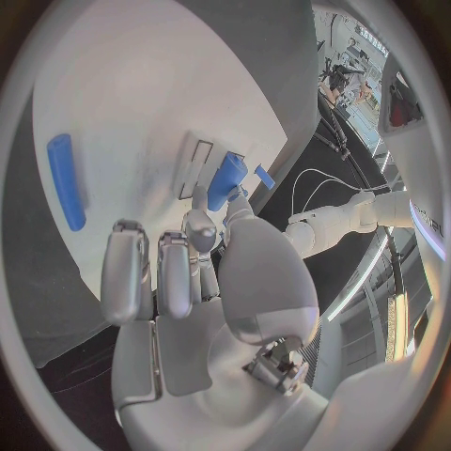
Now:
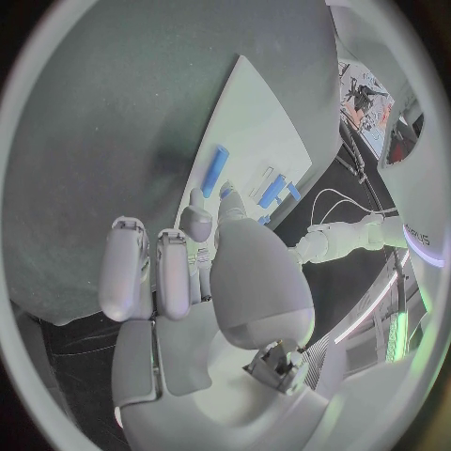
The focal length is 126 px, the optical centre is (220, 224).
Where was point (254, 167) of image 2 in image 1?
[173, 152]
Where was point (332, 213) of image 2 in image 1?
[316, 196]
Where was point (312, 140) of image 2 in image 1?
[284, 103]
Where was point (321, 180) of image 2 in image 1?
[300, 162]
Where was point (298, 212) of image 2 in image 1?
[277, 200]
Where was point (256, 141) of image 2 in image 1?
[152, 100]
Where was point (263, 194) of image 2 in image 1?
[209, 192]
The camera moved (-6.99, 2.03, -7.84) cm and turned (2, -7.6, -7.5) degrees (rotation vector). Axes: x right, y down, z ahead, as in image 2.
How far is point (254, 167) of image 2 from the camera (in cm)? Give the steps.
In image 1: (173, 152)
Lens distortion: too large to triangulate
Estimated depth ~ 17.9 cm
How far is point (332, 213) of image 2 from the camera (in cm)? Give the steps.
In image 1: (316, 196)
Lens distortion: too large to triangulate
Estimated depth ~ 57.9 cm
